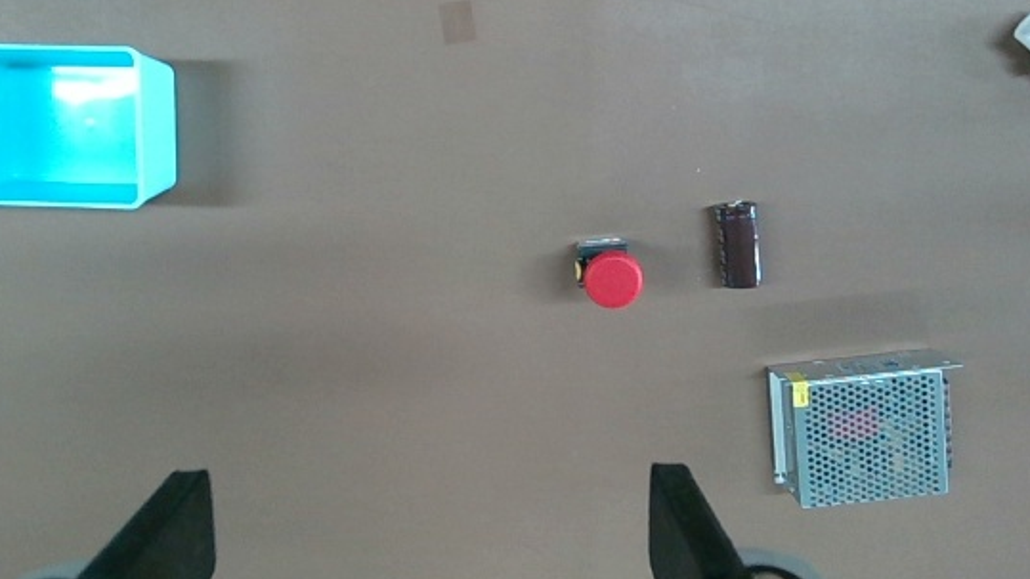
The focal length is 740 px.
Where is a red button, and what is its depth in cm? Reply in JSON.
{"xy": [614, 281], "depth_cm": 49.5}
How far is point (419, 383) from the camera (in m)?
0.58
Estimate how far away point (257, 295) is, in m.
0.58
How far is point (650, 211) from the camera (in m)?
0.56
